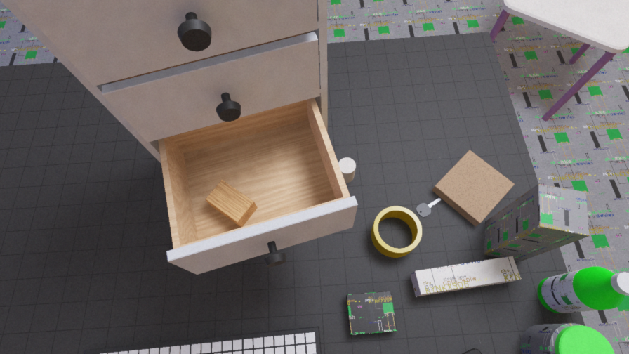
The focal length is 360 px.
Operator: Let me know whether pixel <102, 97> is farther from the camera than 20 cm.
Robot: yes
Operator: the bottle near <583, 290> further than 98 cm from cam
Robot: no
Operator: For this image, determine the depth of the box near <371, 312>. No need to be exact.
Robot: 66 cm
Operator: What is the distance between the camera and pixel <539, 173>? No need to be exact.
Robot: 154 cm
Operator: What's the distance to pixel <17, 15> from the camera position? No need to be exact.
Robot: 28 cm
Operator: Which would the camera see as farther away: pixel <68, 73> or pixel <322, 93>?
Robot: pixel <68, 73>
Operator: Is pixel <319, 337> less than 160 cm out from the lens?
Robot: yes
